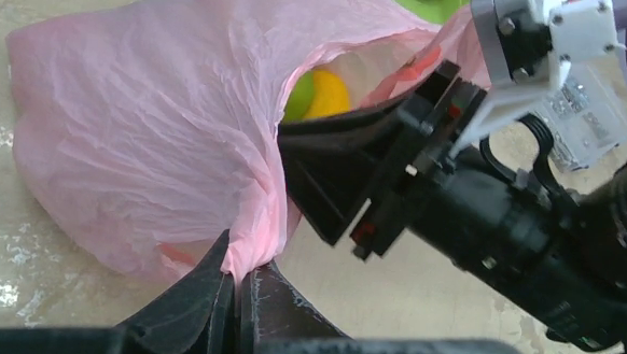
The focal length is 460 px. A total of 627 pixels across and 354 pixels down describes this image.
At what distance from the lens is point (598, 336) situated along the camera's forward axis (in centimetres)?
22.3

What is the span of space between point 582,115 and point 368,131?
0.722 metres

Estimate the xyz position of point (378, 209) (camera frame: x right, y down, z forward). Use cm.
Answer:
(3.2, 1.6, 23.9)

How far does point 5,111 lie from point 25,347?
40.9 centimetres

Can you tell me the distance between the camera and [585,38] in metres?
0.170

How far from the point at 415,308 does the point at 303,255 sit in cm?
13.9

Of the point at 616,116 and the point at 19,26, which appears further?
the point at 616,116

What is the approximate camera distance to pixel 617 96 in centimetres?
90.6

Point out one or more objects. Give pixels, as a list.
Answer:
- bag (140, 116)

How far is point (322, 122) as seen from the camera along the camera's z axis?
10.70 inches

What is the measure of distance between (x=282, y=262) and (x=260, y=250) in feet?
1.070

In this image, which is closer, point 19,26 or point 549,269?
point 549,269

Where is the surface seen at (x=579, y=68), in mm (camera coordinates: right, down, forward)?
(473, -196, 866)

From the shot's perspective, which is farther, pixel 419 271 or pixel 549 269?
pixel 419 271

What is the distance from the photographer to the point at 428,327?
1.641 ft

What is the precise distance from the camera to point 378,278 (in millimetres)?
491

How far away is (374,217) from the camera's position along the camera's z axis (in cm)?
24.4

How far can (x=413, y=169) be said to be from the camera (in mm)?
221
